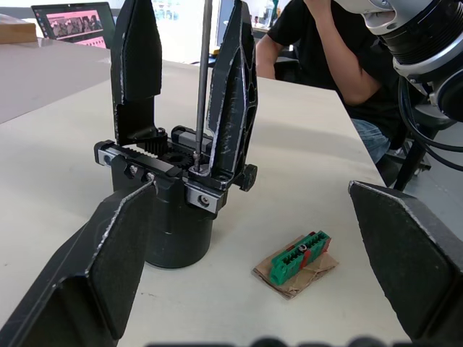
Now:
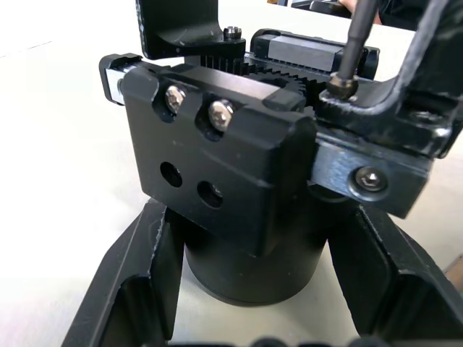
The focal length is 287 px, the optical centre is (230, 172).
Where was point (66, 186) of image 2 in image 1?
[63, 217]
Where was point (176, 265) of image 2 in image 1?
on the gripper
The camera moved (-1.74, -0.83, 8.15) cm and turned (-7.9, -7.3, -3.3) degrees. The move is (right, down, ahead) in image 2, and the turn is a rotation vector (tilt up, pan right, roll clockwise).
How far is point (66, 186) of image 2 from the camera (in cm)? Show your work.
In image 1: (63, 217)
Lens distortion: small
With the camera's turn undone = (63, 217) rotated by (7.9, 7.3, 3.3) degrees = (109, 168)
Shift in x = 109 - 66 = 43 px
Pixels from centre = 109 - 230 = -121 px
Depth = (focal length · move right - pixels from centre · move ahead) / shift = (287 · (-1.74) - (-121) · 8.15) / 43 = (-499.38 - (-986.15)) / 43 = 486.77 / 43 = 11.3 cm
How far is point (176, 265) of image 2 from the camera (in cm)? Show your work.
In image 1: it moves with the camera, so can't triangulate
Depth by eye ≈ 7.3 cm
